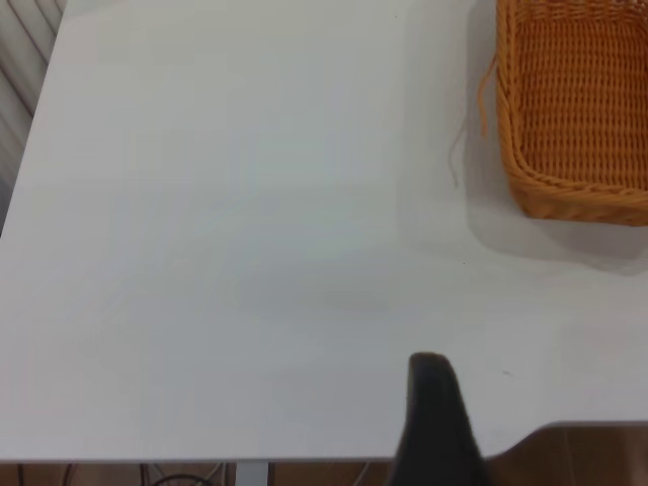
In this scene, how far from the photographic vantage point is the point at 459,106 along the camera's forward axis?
0.600 metres

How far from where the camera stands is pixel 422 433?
9.5 centimetres

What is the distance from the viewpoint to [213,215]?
55.2cm

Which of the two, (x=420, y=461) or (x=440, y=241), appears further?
(x=440, y=241)

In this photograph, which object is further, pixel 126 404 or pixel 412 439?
pixel 126 404

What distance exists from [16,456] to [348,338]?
260mm

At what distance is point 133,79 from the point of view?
24.62 inches

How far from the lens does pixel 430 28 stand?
2.126 ft

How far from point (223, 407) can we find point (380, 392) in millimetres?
120

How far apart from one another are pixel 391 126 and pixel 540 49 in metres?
0.168

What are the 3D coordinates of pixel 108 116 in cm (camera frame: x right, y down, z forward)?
(-21.4, -12.9, 60.4)

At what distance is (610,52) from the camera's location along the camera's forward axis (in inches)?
23.93

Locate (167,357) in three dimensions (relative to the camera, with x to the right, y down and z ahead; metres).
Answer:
(-0.129, 0.085, 0.492)

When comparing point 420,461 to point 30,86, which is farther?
point 30,86

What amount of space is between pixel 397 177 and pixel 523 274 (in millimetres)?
141

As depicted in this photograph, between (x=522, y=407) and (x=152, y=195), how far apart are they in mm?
360

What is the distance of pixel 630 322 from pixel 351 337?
220mm

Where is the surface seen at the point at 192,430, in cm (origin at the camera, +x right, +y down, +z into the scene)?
(-10.3, 13.4, 46.4)

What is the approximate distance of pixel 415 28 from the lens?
64.8 centimetres

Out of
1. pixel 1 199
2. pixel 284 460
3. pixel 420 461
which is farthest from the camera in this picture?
pixel 1 199

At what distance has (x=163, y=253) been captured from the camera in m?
0.535

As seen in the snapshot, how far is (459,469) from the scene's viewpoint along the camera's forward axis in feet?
0.282

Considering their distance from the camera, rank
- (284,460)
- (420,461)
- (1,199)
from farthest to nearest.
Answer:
(1,199), (284,460), (420,461)
